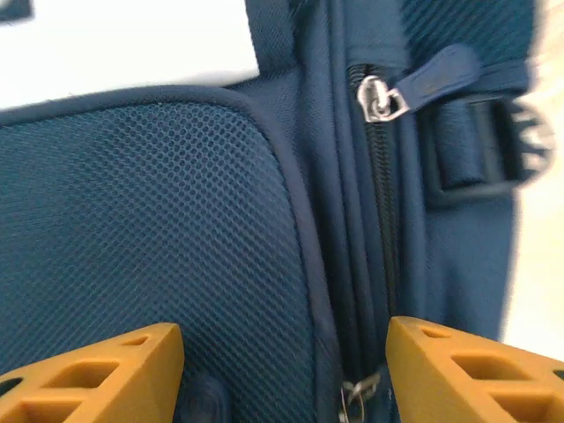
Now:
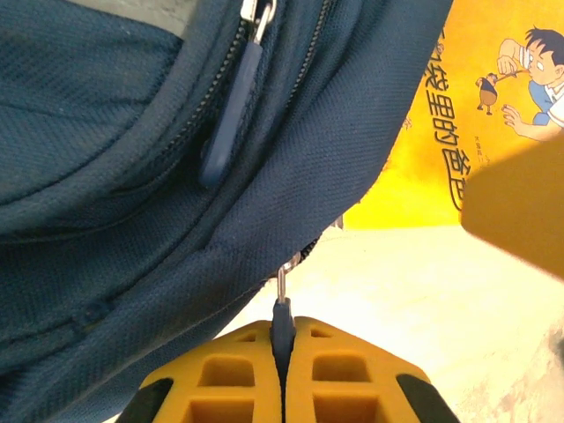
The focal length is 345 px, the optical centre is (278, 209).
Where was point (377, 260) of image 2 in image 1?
out of view
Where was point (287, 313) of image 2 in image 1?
moved
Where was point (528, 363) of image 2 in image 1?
out of view
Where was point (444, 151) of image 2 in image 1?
out of view
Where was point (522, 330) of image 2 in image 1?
out of view
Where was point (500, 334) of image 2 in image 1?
out of view
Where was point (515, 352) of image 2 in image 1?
out of view
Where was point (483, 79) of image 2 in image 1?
out of view
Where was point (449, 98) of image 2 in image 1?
out of view
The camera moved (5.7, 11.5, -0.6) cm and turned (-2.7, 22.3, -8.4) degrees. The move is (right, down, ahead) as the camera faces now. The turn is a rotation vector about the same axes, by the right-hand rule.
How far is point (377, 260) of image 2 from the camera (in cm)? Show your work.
In image 1: out of view, so can't triangulate
Estimated depth: about 19.1 cm
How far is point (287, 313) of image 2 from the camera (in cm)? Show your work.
In image 1: it moved, so can't triangulate
Estimated depth: about 7.9 cm
